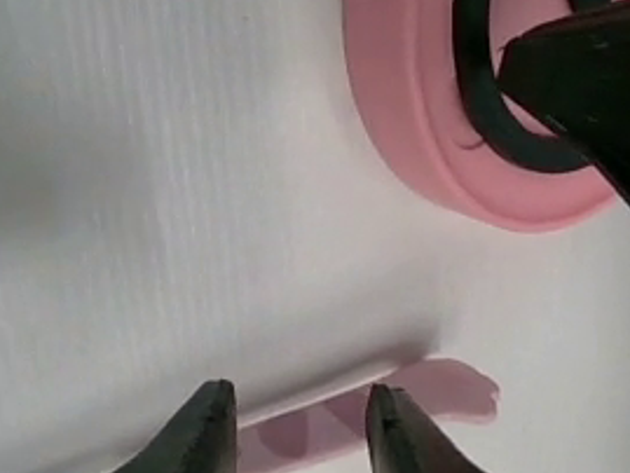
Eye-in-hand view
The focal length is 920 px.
the spot at pixel (439, 467)-to-spot at pixel (122, 90) depth gap ... 0.070 m
camera depth of the spot at pixel (565, 1) ... 0.217 m
sensor-to-spot at pixel (31, 443) distance ... 0.186 m
depth reading for the spot at pixel (132, 101) ... 0.176 m
d(the spot at pixel (71, 354), the spot at pixel (132, 101)) ... 0.053 m
the spot at pixel (235, 314) camera range ... 0.208 m
